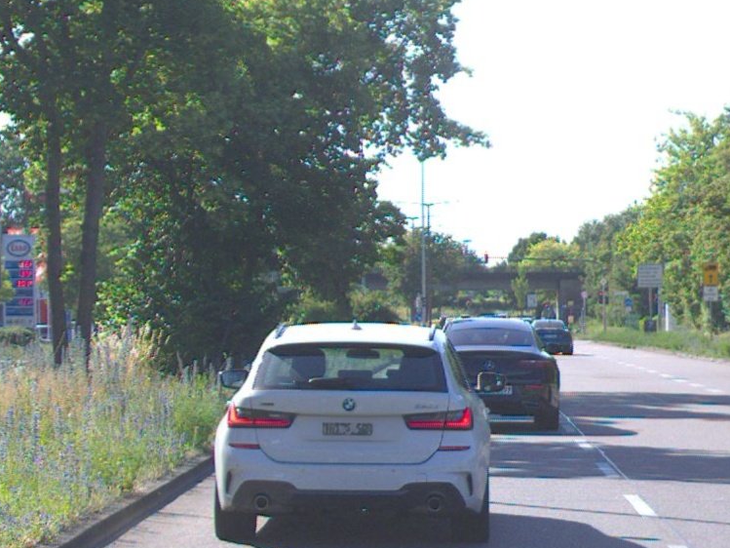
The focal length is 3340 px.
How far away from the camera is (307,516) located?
21.3m

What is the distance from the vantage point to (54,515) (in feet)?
67.6

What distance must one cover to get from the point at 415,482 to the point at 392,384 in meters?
0.63

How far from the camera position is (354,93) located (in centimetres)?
5969

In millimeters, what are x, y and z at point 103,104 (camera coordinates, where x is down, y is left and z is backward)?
(-2221, 3444, -44406)

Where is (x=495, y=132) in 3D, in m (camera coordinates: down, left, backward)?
(-3.03, -2.80, -71.80)

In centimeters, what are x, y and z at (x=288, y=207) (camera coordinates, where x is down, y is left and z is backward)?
(-115, 133, -5787)

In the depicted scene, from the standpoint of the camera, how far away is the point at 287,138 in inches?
2218

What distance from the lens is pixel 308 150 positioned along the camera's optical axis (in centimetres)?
5918

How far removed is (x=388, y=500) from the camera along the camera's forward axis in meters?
20.6

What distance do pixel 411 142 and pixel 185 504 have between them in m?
47.4

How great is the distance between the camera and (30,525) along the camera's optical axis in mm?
19639

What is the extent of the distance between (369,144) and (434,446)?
127 ft

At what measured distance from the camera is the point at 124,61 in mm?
42754

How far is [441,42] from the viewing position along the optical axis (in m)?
69.6

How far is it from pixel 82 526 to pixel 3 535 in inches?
77.3
